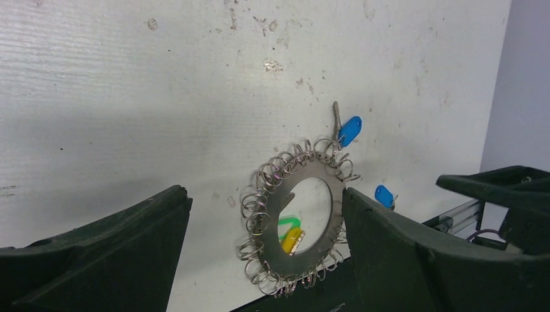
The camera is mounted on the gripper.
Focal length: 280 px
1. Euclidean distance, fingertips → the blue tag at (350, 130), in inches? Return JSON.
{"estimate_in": 7.7}
